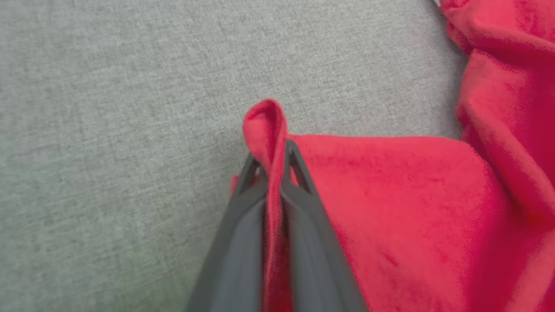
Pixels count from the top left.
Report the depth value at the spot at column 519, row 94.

5.4 inches

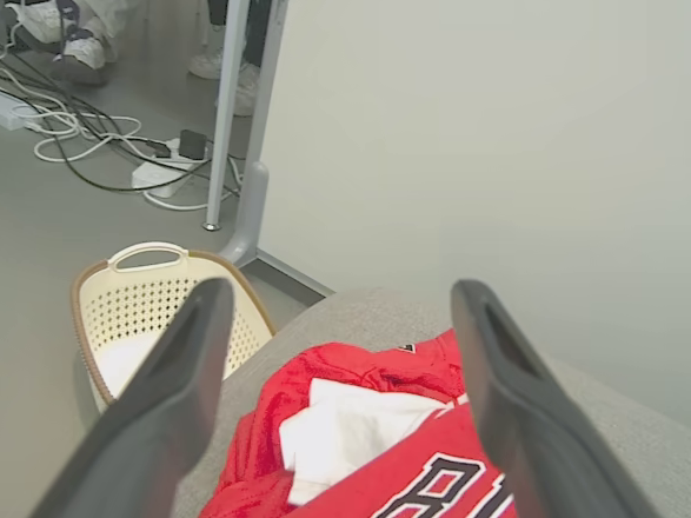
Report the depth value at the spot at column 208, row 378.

3.4 inches

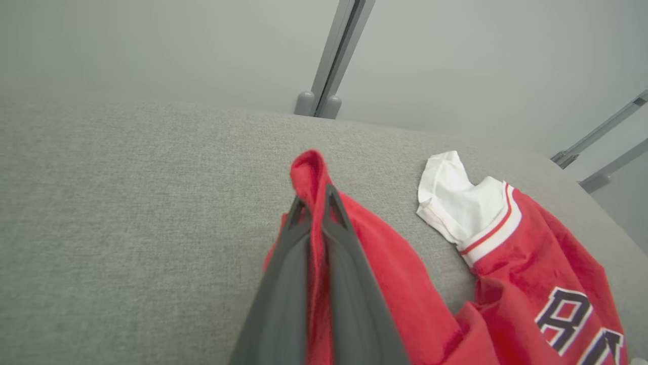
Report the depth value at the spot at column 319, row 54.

19.9 inches

